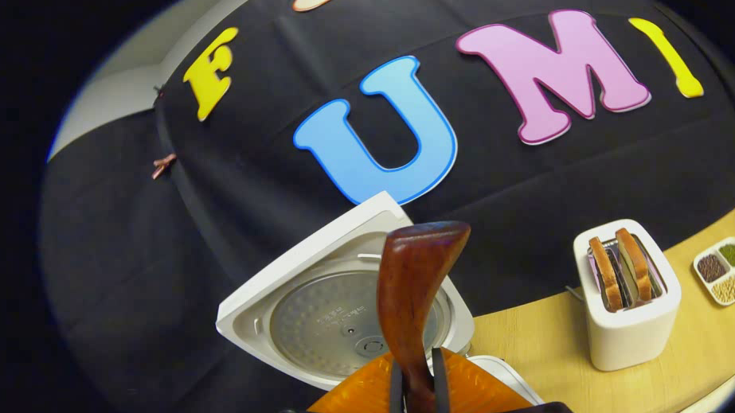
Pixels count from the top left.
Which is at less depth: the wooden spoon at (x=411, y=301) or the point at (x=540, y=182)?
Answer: The nearer one is the wooden spoon at (x=411, y=301).
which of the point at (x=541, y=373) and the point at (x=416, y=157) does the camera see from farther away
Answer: The point at (x=416, y=157) sits farther back.
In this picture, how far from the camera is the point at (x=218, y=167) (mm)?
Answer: Around 705 mm.
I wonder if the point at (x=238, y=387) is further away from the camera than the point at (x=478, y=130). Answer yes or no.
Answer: yes
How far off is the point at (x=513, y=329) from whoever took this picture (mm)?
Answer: Around 400 mm.
